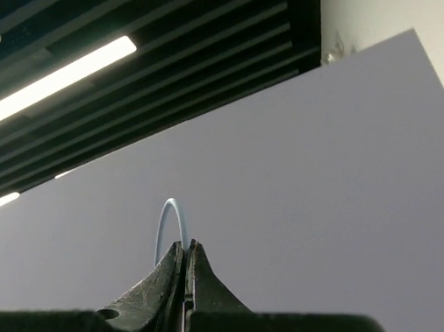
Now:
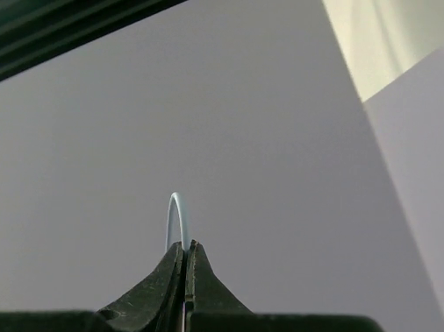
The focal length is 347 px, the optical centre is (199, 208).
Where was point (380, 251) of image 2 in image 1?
out of view
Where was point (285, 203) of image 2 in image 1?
[388, 301]
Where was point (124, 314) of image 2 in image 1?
on the gripper
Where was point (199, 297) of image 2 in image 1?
on the gripper
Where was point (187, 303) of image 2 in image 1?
on the gripper
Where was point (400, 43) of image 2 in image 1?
out of view
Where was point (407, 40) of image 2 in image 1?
out of view
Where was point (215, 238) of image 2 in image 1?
out of view
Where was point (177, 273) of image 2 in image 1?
on the gripper
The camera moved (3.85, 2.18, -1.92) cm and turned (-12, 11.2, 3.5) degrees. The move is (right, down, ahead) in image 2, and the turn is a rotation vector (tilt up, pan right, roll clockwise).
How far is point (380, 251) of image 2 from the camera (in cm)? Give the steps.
In image 1: out of view, so can't triangulate
Depth by eye ~ 67.1 cm
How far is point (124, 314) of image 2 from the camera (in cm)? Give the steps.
In image 1: it moves with the camera, so can't triangulate
Depth by eye ~ 7.5 cm
